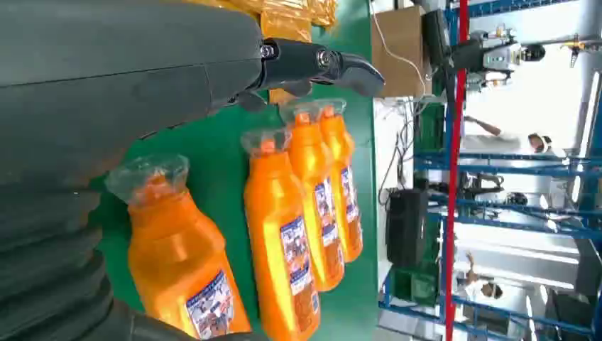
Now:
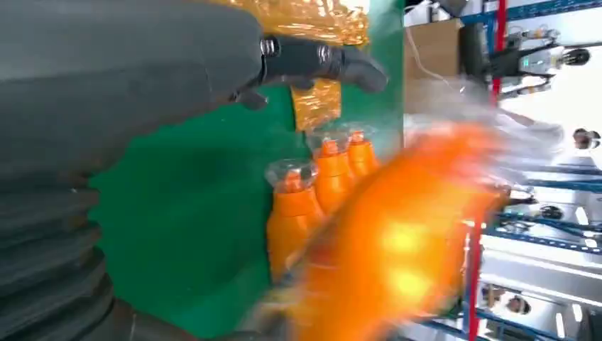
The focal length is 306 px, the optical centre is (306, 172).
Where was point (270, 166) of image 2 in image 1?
[245, 134]
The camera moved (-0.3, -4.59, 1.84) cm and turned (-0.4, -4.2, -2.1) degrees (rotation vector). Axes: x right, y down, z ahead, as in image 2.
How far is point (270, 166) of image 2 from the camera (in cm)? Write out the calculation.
In image 1: (245, 134)
Lens distortion: small
Corrected for the turn = (245, 134) rotated by (0.4, 4.2, 2.1) degrees = (269, 131)
Disparity in y = 131 - 166 = -35 px
Pixels from centre = 131 - 172 = -41 px
Depth = (focal length * move down - pixels from centre * move ahead) / disparity = (306 * (-4.59) - (-41) * 1.84) / (-35) = (-1404.54 - (-75.44)) / (-35) = -1329.1 / (-35) = 38.0 cm
